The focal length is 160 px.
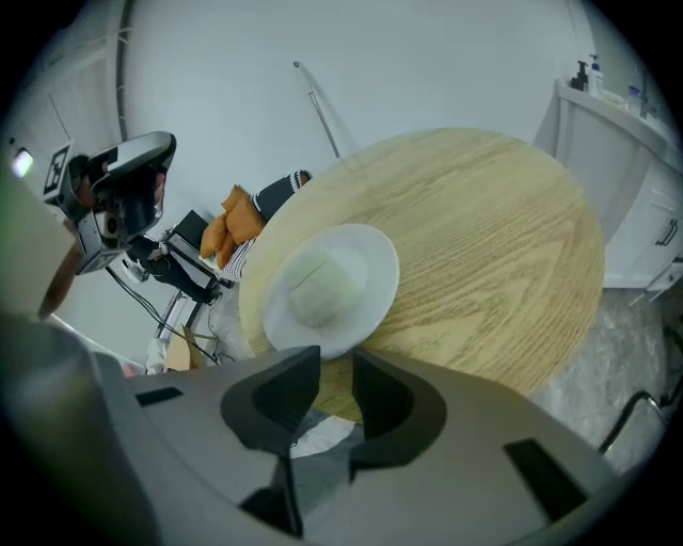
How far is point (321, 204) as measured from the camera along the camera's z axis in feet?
0.963

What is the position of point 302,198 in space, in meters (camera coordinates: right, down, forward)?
(-0.094, -0.176, 0.372)

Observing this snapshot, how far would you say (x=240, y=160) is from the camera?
38.02 inches

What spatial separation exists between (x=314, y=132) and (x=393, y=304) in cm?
96.6

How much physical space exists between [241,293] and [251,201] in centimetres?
137.1

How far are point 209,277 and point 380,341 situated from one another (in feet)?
9.552

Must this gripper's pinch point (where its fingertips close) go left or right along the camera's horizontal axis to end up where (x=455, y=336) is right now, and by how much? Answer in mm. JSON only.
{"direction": "right", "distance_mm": 82}

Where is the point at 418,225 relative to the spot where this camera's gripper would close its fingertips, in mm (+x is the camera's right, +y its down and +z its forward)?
(87, -99, 47)

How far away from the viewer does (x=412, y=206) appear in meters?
0.173

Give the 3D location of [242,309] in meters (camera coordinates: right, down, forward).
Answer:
(-0.146, 0.059, 0.216)

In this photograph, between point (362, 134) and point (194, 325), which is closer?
point (362, 134)

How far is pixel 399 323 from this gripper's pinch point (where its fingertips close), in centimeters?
5.2

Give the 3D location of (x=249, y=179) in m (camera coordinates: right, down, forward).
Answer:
(-0.752, -0.746, 1.122)

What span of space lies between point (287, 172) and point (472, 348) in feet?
4.048

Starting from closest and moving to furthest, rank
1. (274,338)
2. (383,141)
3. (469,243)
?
1. (469,243)
2. (274,338)
3. (383,141)

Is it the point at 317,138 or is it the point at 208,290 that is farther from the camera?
the point at 208,290

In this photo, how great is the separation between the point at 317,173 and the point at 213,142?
90.7 cm

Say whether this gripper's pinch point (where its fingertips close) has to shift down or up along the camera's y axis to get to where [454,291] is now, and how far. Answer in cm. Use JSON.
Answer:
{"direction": "up", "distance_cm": 3.7}

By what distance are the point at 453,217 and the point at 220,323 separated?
230.0 cm

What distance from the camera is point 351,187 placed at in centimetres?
27.9

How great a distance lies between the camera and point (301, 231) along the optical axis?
0.868ft

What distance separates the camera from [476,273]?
0.102 m

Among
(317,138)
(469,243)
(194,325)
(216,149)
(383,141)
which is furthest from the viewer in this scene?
(194,325)

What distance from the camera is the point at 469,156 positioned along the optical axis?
17.7cm

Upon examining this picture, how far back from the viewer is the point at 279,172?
0.992 metres

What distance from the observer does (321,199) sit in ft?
1.012

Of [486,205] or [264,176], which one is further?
[264,176]
